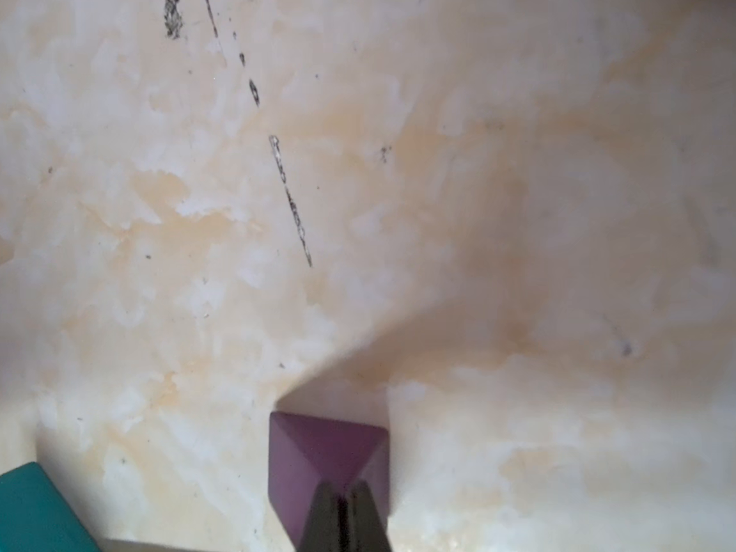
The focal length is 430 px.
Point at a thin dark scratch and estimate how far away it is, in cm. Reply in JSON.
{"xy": [274, 138], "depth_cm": 14.5}
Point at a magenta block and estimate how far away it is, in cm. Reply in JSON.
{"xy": [316, 450], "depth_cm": 11.9}
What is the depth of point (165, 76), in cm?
16.1
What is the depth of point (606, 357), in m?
0.110
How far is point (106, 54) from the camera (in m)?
0.173
